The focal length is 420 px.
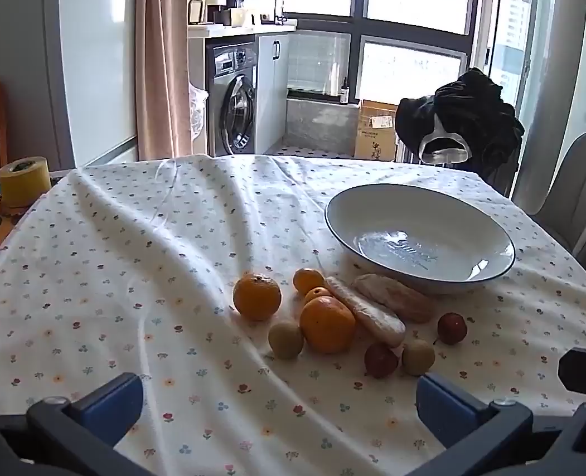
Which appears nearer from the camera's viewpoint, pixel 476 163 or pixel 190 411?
pixel 190 411

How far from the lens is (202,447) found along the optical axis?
229 mm

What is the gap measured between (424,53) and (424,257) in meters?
2.73

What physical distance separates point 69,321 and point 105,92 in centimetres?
99.0

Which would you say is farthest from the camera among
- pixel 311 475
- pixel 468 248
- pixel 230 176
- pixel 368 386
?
pixel 230 176

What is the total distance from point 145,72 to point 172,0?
0.27 metres

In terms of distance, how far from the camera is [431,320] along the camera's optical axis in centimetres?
35.1

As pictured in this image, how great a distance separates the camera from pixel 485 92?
1.26 meters

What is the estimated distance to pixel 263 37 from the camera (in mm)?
2220

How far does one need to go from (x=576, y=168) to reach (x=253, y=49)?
5.586 feet

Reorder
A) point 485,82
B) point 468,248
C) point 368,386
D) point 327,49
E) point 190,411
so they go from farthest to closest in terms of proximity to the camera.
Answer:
1. point 327,49
2. point 485,82
3. point 468,248
4. point 368,386
5. point 190,411

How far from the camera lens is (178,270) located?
37.2 cm

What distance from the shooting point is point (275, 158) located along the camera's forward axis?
67.7 cm

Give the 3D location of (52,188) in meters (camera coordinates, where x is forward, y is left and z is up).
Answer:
(0.568, 0.373, 0.086)

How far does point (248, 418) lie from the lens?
0.25 m

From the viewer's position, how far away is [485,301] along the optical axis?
380 millimetres

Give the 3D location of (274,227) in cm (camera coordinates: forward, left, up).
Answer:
(47.6, 2.2, 1.3)

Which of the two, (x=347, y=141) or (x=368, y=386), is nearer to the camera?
(x=368, y=386)

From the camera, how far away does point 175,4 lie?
1.21 metres

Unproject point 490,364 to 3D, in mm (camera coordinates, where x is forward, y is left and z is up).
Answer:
(307, -166, -102)

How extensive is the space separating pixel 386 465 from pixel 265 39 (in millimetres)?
2431

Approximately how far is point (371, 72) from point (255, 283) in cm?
288.0

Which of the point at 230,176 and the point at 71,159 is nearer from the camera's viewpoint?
the point at 230,176
